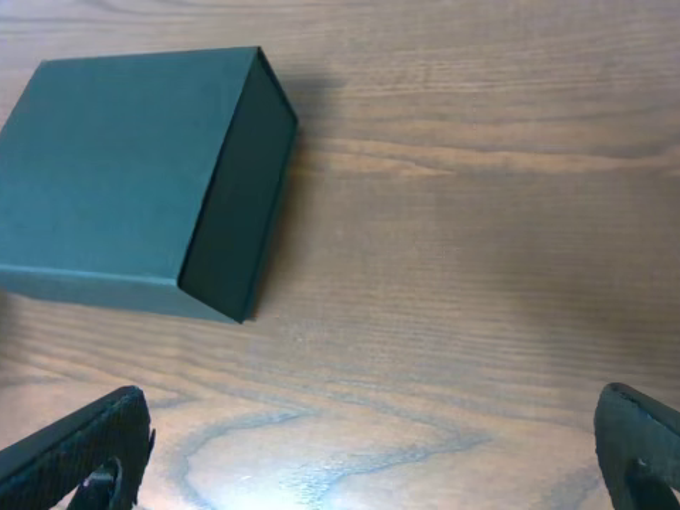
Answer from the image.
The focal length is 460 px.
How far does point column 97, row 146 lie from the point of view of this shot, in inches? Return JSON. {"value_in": 12.5}
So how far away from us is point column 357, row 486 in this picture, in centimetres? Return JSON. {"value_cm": 27.2}
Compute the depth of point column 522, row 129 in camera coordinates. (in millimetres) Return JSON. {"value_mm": 336}
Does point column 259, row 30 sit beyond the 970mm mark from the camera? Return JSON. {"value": false}
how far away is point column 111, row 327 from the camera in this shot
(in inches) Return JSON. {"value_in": 14.3}
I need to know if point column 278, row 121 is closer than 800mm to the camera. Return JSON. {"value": true}
